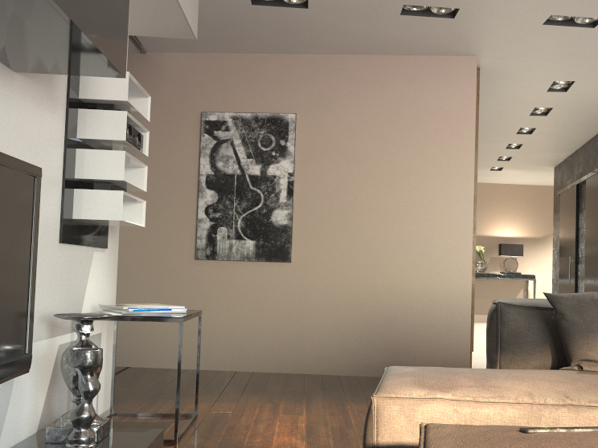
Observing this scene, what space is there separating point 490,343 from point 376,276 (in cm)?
237

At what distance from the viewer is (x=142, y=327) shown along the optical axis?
569 cm

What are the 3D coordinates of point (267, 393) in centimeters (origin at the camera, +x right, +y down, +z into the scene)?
(-20, 109, 457)

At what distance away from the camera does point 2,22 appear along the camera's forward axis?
2111 millimetres

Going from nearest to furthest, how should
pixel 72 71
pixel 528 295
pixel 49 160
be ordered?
pixel 72 71
pixel 49 160
pixel 528 295

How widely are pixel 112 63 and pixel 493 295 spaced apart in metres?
10.8

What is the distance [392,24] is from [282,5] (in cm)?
77

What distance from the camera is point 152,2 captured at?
3.63 meters

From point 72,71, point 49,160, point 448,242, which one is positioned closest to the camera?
point 72,71

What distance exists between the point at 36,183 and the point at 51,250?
25.2 inches

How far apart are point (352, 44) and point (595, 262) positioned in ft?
13.5

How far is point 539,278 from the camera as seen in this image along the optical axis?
40.5ft

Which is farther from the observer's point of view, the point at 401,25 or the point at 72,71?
the point at 401,25

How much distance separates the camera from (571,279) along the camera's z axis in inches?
347

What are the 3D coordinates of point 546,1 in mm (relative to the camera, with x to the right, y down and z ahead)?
(1523, -1377, 4253)

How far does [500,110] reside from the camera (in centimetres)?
707

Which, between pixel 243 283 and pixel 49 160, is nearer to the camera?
pixel 49 160

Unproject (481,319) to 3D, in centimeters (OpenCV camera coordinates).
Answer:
(324, 170, 1230)

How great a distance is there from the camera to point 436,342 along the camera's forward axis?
17.4 feet

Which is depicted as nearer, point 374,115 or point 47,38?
point 47,38

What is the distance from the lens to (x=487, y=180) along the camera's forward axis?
39.8 feet

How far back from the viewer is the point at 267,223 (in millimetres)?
5554

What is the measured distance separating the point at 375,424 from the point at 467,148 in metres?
3.44
